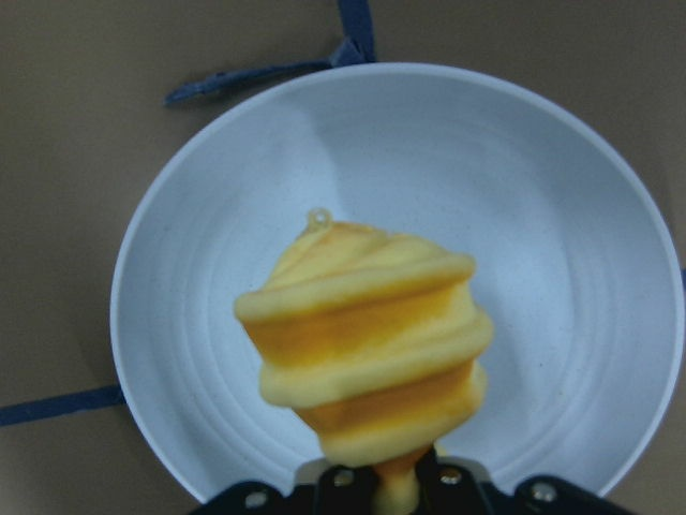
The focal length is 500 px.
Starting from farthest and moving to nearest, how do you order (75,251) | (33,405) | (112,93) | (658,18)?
(33,405) → (75,251) → (112,93) → (658,18)

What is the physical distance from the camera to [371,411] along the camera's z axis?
4.27 inches

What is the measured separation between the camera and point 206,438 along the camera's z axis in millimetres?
206

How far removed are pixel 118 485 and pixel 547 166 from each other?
0.240m

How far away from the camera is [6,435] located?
0.234 m

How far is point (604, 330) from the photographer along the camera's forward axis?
0.615 ft

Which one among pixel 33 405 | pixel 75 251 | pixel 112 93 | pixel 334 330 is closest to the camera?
pixel 334 330

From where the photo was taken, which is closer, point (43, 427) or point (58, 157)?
point (58, 157)

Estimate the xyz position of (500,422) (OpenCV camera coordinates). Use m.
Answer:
(0.064, 0.071, 0.211)

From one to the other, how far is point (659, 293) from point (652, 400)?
40 mm

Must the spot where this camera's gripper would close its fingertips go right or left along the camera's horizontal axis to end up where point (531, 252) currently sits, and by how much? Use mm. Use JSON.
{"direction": "right", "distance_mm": 57}

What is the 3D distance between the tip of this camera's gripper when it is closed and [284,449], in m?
0.075

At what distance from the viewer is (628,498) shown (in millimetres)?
220

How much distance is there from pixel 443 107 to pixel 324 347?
10.0 cm

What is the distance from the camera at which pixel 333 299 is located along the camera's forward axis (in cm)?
10.4

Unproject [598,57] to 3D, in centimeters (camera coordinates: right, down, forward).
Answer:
(8.3, -6.5, 16.4)

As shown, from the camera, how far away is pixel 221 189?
17.8cm

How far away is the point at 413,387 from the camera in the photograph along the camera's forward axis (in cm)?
10.9

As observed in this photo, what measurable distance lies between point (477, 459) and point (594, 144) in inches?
5.46

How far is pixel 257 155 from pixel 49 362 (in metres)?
0.137

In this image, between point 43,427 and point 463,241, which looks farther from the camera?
point 43,427

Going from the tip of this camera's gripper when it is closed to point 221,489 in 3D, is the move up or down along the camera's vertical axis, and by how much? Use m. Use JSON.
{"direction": "down", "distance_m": 0.038}

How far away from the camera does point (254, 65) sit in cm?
17.3

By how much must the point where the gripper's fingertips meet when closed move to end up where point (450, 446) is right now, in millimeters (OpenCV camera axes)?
(33, 24, 55)

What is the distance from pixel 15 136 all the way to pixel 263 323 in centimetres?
14.7

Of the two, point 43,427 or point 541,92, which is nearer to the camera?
point 541,92

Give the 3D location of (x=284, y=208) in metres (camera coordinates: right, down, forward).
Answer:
(-0.024, -0.017, 0.186)
